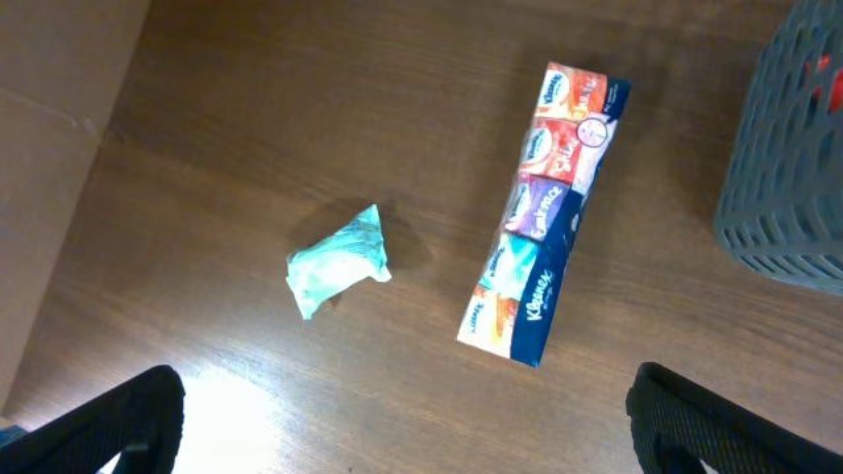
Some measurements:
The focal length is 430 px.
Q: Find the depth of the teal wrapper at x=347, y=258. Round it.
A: Approximately 42 cm
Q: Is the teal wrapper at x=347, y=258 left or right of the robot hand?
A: Left
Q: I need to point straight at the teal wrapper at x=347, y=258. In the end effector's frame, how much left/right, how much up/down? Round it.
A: 7 cm left, then 13 cm down
